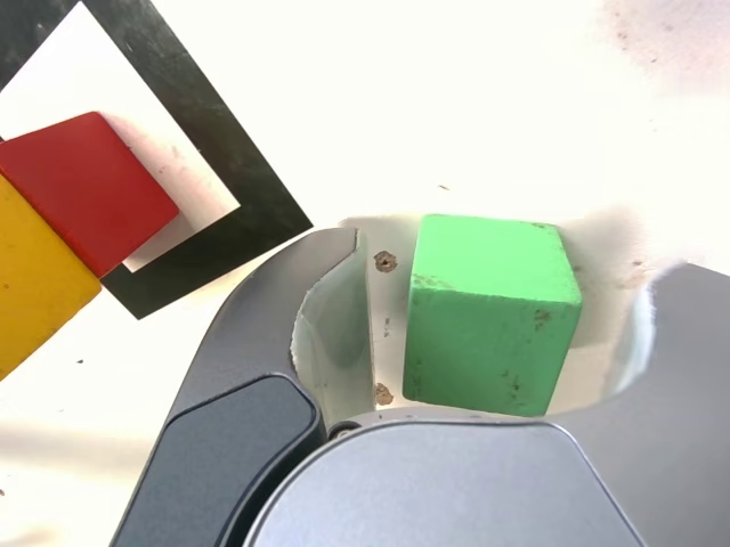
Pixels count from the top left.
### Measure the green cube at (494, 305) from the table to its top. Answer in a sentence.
In this pose, the height of the green cube at (494, 305) is 43 mm.

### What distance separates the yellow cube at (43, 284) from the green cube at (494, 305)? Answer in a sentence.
The yellow cube at (43, 284) and the green cube at (494, 305) are 111 mm apart.

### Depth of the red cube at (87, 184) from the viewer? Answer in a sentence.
The distance between the lens and the red cube at (87, 184) is 127 mm.

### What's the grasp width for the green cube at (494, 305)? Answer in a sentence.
Width-wise, the green cube at (494, 305) comes in at 39 mm.

